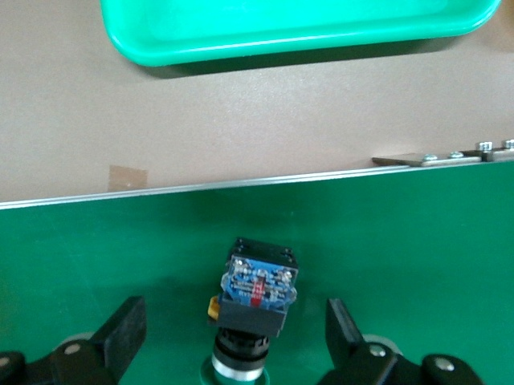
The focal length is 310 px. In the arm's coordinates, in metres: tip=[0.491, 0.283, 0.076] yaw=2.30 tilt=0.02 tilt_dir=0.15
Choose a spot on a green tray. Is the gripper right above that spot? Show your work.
Green tray: pixel (156, 32)
Where the gripper would land: (238, 306)
Error right in the picture ≈ -0.060 m
Error up in the picture ≈ 0.165 m
Picture right, in the arm's axes = (cos(yaw), sin(yaw)) = (cos(2.30), sin(2.30)) = (-0.666, 0.746)
Picture up, in the arm's axes = (-sin(yaw), cos(yaw)) = (-0.746, -0.666)
Move = error right × picture right + error up × picture up = -0.060 × (-0.666, 0.746) + 0.165 × (-0.746, -0.666) = (-0.083, -0.155) m
New position = tip + move = (0.491, 0.283) + (-0.083, -0.155) = (0.408, 0.128) m
Length of the move = √((-0.083)² + (-0.155)²) = 0.176 m
Lined up (within 0.02 m)? 0.176 ≥ 0.02, so no
